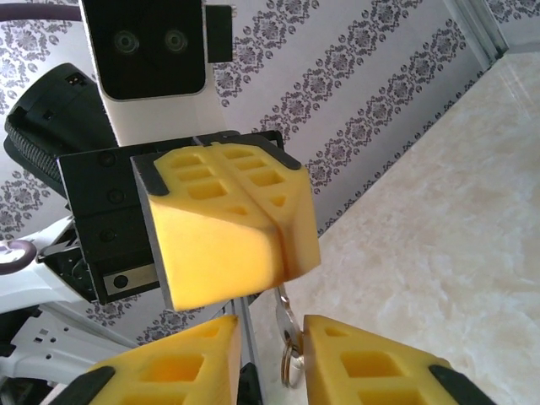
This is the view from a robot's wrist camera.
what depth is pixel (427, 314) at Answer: around 40.4 centimetres
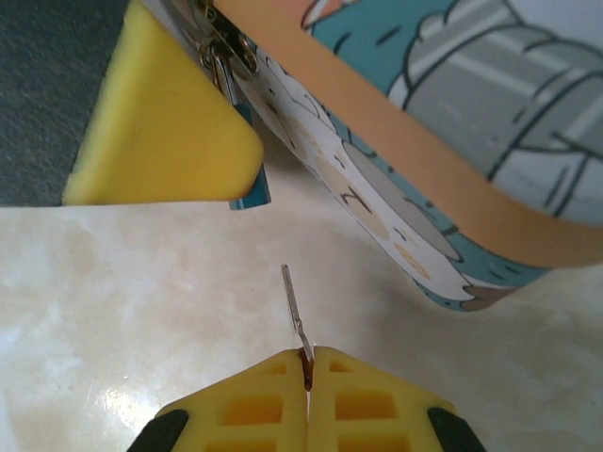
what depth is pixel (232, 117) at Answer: around 7.9 centimetres
